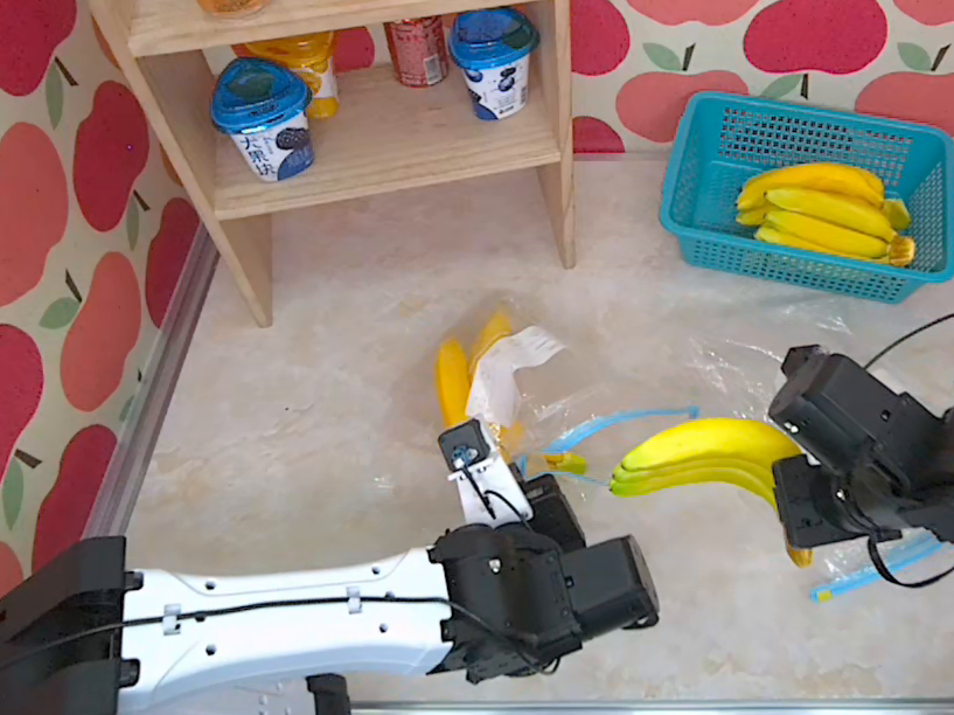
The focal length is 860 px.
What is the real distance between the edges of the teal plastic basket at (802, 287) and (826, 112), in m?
0.260
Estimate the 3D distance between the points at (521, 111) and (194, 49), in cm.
35.9
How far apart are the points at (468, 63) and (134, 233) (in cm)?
48.1
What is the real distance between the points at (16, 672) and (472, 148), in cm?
62.5
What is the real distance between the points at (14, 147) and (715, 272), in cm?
76.8
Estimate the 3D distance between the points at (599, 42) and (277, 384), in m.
0.589
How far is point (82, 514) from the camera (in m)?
0.952
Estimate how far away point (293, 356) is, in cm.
102.9
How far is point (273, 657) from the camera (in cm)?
46.4
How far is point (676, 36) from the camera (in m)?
1.128
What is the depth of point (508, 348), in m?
0.859
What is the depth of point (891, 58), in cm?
114.9
